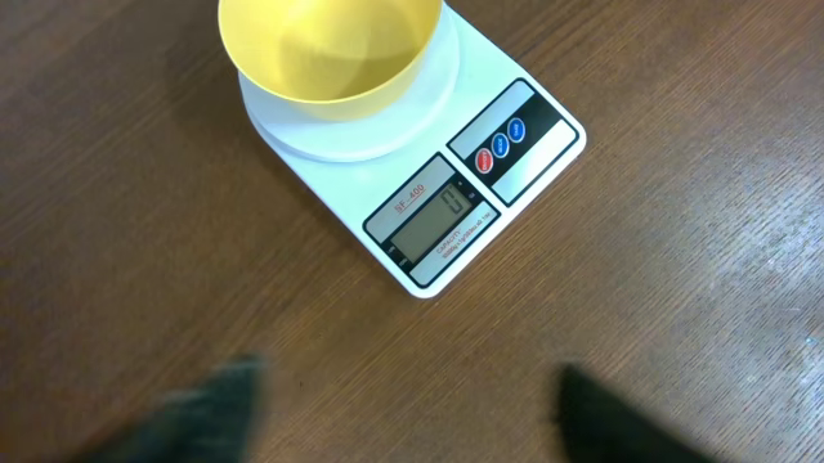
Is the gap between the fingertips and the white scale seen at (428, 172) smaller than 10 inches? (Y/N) Y.
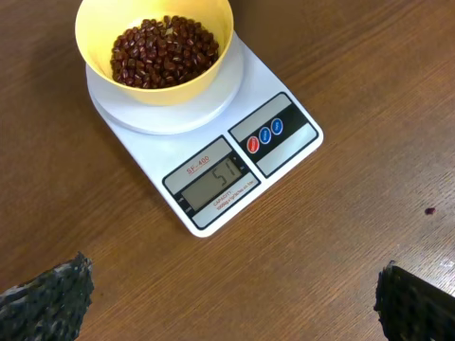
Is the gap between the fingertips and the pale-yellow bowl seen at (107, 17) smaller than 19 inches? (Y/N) Y.
